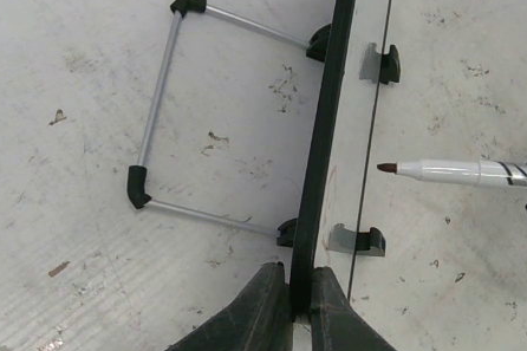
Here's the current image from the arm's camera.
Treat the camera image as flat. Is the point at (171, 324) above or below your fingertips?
Below
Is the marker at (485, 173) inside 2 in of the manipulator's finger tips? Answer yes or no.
No
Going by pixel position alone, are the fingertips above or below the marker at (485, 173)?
Below
